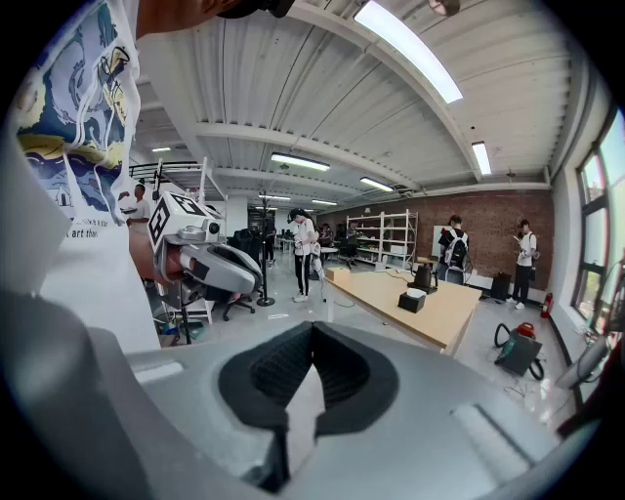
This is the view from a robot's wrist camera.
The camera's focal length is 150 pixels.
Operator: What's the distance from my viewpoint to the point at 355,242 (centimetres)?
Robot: Around 572.5 centimetres
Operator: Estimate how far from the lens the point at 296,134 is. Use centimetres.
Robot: Around 219.1 centimetres
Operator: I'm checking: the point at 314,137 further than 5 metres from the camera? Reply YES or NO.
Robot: NO
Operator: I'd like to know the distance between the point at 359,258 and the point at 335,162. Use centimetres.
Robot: Around 382.9 centimetres
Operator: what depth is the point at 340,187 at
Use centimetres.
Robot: Around 488.9 centimetres
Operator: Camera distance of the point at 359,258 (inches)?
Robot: Around 229.6 inches
